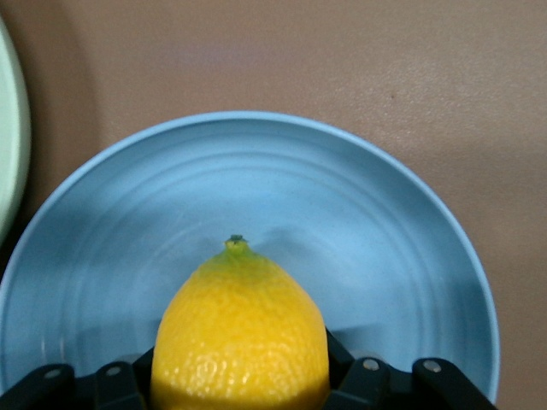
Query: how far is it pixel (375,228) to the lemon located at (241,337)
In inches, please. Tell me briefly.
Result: Estimated: 2.9 inches.
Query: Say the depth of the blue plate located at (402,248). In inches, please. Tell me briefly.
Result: Somewhere near 5.4 inches.
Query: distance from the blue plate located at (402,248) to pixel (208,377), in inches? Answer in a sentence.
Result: They're about 3.5 inches apart.
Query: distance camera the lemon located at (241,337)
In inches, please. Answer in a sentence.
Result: It's roughly 3.7 inches from the lens.
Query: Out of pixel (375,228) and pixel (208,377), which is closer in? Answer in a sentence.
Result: The nearer one is pixel (208,377).
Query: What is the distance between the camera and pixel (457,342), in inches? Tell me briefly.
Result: Roughly 5.3 inches.
